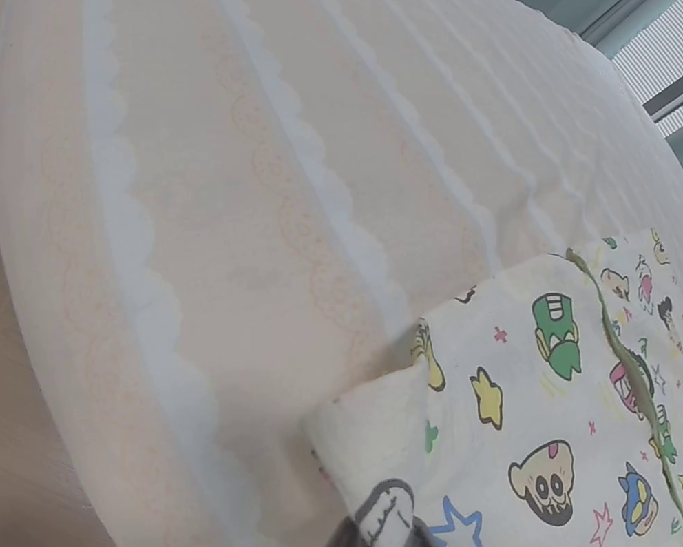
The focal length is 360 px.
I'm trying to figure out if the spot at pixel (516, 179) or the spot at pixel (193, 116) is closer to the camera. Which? The spot at pixel (193, 116).
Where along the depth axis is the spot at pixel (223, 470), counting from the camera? Approx. 0.090 m.
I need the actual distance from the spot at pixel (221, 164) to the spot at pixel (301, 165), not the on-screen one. Approx. 0.032 m.
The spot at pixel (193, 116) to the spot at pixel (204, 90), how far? Approx. 0.018 m.
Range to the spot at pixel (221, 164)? Approx. 0.135 m.
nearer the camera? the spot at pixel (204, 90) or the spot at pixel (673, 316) The spot at pixel (204, 90).
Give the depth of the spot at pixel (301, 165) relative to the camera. Approx. 0.150 m.
